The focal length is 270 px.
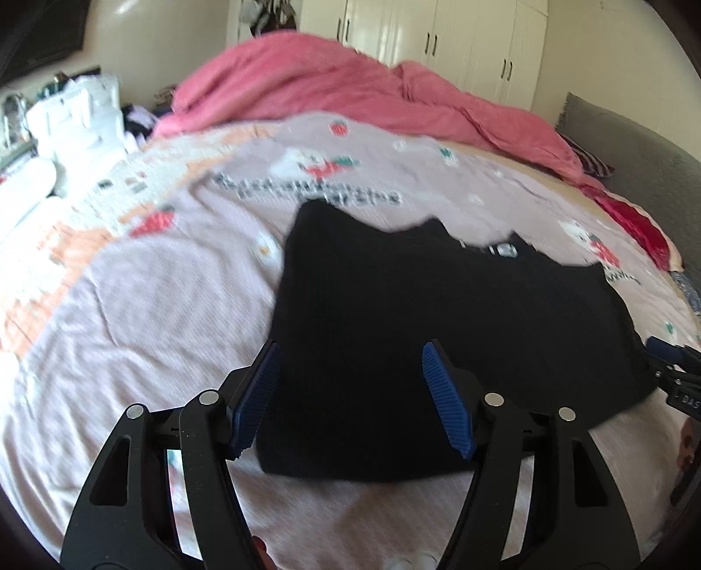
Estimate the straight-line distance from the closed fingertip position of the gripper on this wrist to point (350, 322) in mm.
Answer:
48

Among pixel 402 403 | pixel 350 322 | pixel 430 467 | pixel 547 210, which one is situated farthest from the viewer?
pixel 547 210

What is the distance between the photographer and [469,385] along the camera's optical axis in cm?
8.1

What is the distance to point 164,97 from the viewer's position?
1352 millimetres

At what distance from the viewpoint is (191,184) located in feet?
0.991

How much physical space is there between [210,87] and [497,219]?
32.50 inches

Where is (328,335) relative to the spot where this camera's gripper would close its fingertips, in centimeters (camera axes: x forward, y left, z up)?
(3.7, 1.4, -0.1)

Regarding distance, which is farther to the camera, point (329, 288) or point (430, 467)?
point (329, 288)

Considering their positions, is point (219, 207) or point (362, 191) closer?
point (219, 207)

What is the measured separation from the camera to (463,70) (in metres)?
1.826

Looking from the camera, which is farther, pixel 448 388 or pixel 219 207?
pixel 219 207

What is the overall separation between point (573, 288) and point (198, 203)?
0.473 m

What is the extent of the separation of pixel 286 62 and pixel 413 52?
1.997 meters

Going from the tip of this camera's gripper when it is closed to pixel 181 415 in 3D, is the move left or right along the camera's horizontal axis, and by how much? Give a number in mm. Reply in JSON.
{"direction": "left", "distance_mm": 49}

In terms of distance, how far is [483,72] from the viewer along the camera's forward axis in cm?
179.6

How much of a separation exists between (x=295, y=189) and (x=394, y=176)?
163 mm

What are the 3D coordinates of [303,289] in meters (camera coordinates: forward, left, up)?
(0.191, 0.033, -0.007)

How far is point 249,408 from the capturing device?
7.6 centimetres

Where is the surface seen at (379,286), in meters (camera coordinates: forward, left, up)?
(0.200, -0.021, -0.005)

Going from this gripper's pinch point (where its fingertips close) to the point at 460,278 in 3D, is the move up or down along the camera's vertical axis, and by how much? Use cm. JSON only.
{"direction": "up", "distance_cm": 3.6}

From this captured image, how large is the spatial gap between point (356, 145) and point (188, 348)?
0.510 m

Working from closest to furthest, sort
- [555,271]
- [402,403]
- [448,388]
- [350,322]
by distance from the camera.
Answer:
[448,388] < [402,403] < [350,322] < [555,271]

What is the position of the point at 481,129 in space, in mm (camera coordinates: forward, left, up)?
(860, -522, 595)

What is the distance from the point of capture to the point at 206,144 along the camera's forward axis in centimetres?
52.3

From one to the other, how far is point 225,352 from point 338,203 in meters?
0.229

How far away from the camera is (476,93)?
1.978m

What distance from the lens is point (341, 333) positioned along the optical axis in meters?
0.171
